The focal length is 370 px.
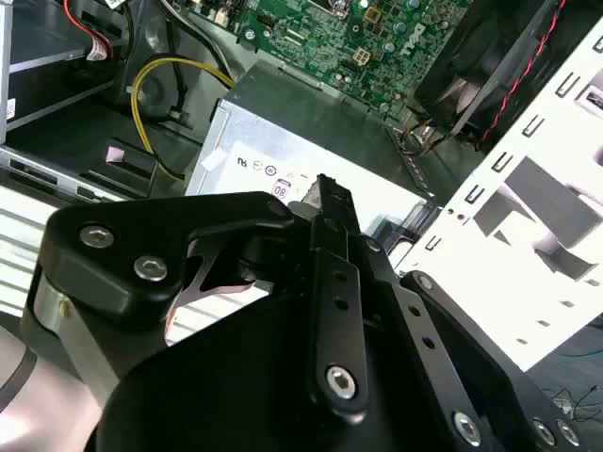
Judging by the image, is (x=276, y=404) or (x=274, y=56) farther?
(x=274, y=56)

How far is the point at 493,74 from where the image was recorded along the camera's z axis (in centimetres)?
18.5

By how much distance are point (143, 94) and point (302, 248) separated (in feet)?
1.00

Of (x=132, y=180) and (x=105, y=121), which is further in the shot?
(x=105, y=121)

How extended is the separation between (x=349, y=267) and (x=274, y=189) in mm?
133

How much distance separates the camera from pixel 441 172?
0.26 metres

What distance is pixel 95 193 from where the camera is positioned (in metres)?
0.22

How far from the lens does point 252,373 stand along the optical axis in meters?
0.07

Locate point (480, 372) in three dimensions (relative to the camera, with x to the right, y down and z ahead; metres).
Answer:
(0.046, 0.039, 0.095)

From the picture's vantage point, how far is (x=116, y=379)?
0.214ft

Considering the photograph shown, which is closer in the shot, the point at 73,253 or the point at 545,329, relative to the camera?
the point at 73,253

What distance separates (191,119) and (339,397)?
0.34m

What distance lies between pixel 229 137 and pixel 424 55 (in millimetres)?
200

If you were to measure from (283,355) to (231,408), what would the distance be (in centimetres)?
1.7

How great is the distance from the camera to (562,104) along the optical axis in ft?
0.58

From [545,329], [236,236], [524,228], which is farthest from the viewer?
[545,329]

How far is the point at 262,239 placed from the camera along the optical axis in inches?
4.53

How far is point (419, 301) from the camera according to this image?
0.10 metres

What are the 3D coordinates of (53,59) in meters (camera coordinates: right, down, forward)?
(-0.159, -0.105, 0.237)

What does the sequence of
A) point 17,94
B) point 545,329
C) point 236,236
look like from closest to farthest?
point 236,236, point 17,94, point 545,329

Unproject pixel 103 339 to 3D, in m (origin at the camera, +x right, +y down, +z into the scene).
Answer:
(-0.038, 0.022, 0.070)

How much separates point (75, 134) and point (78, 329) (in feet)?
0.84

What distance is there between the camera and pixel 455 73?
238mm
